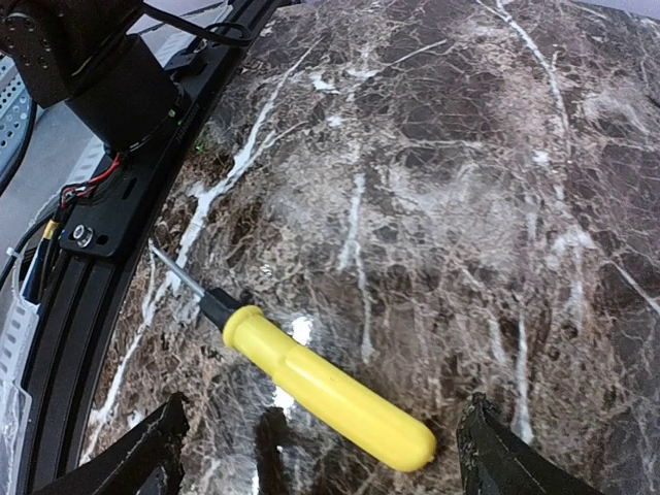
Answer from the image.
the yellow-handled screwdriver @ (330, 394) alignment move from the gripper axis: 0.3cm right and 0.2cm up.
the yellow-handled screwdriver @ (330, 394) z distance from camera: 10.3cm.
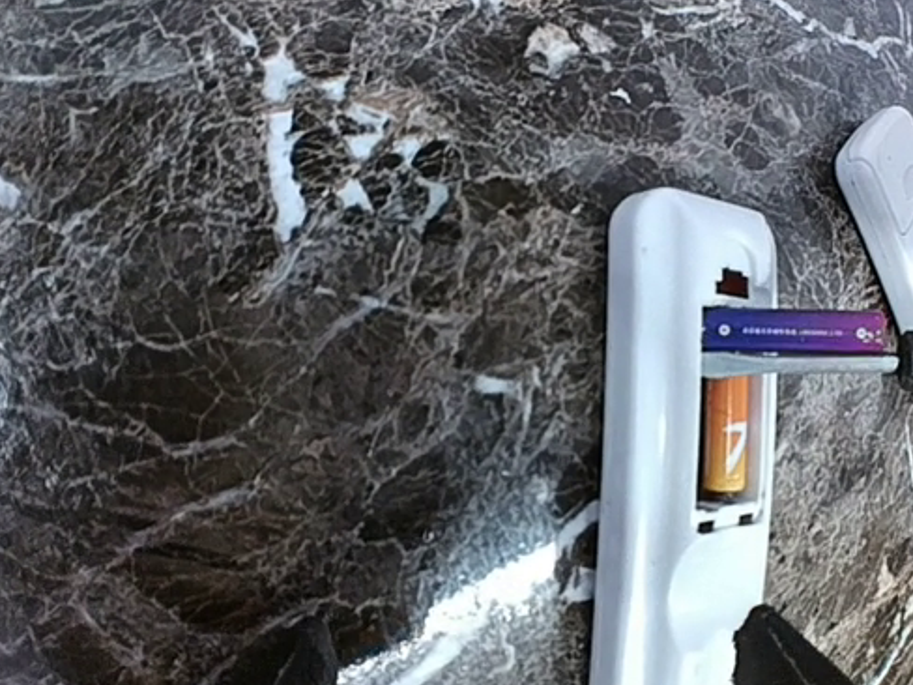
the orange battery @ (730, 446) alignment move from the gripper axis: 4.5cm right and 0.1cm up.
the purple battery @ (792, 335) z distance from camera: 13.1cm.
